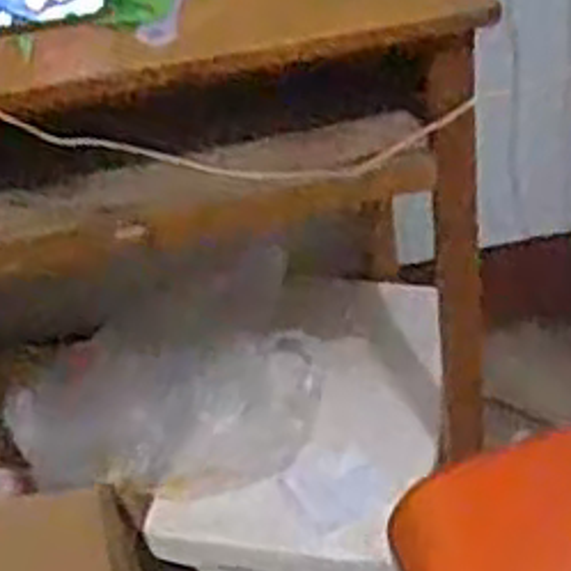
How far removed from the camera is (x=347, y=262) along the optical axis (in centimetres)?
137.2

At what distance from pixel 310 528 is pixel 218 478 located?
10.8cm

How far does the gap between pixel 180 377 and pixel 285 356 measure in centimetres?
11.4

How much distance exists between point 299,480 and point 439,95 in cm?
46.7

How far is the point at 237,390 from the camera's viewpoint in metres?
1.325

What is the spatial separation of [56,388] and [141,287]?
0.451ft

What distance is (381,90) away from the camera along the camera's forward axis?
103.6 centimetres

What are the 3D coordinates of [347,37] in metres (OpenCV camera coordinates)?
(0.046, -0.179, 0.976)

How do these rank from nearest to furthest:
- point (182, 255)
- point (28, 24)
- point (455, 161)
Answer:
1. point (28, 24)
2. point (455, 161)
3. point (182, 255)

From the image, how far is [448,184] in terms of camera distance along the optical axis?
108.7cm

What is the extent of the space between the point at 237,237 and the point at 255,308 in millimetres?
73

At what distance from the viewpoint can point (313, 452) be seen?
1343mm

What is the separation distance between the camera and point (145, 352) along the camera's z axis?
51.06 inches

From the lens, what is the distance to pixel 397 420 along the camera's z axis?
137.0cm

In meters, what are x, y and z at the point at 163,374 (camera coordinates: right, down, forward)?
(-0.118, 0.088, 1.297)

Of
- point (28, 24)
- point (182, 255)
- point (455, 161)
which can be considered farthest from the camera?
point (182, 255)

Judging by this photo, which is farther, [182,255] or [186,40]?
[182,255]

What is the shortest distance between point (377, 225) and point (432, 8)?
0.434 metres

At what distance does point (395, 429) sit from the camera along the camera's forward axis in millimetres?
1365

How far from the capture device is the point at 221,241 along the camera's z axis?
51.93 inches

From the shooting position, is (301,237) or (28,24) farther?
(301,237)

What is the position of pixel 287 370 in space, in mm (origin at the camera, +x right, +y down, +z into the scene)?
(3, 87, 1348)
